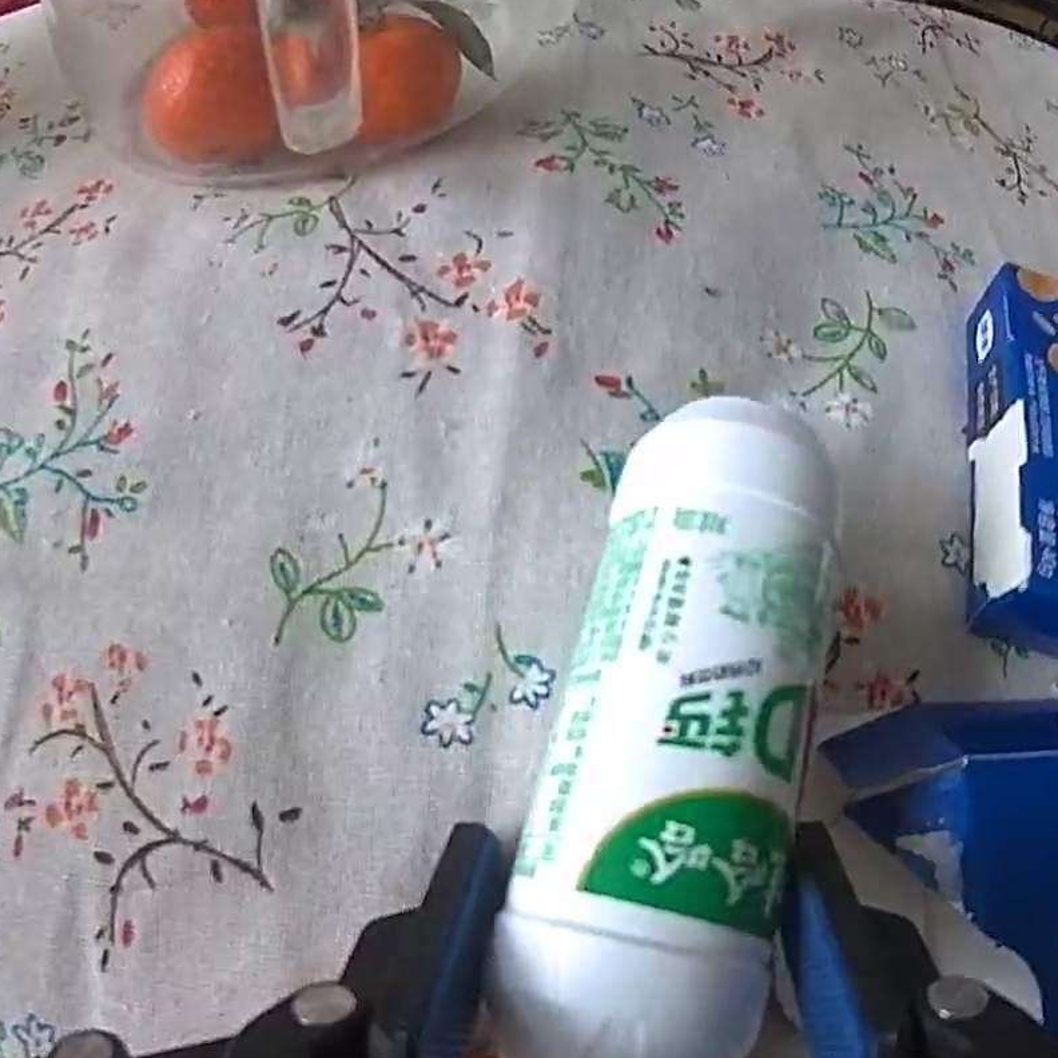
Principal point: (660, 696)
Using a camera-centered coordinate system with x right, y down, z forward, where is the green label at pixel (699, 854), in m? (0.008, 0.025, 0.095)
